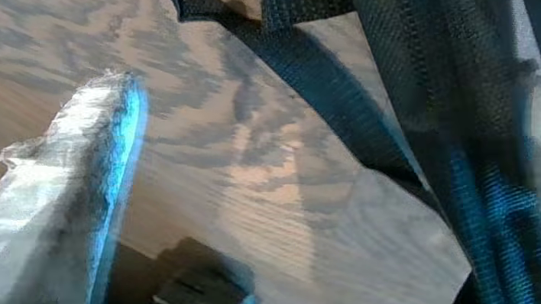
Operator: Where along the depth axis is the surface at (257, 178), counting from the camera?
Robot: Around 33.1 centimetres.
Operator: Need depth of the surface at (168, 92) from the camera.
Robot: 32.4 centimetres from the camera.
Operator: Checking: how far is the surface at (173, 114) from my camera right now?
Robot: The surface at (173, 114) sits about 33.2 centimetres away.
